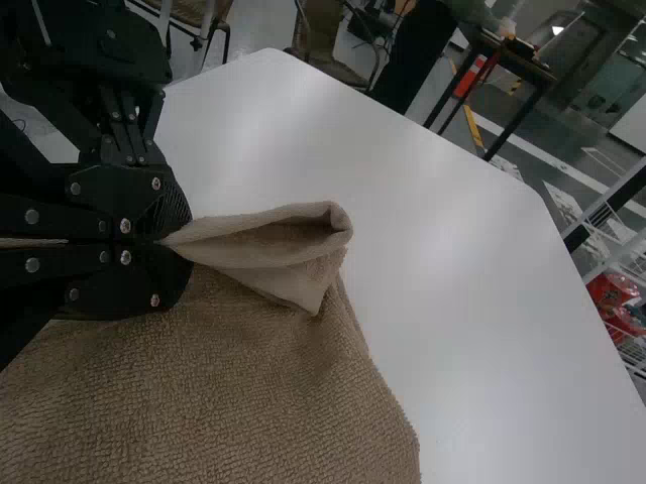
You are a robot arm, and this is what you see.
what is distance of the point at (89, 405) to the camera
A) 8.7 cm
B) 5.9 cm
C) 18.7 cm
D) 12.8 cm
C) 18.7 cm
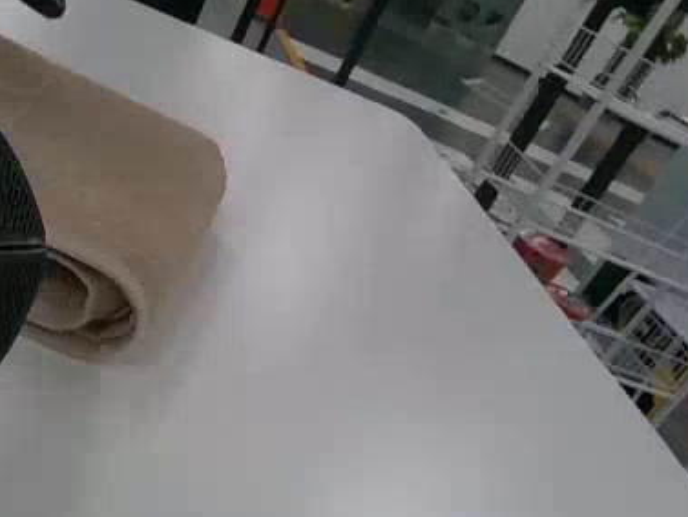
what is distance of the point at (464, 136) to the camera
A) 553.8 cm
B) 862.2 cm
A) 553.8 cm
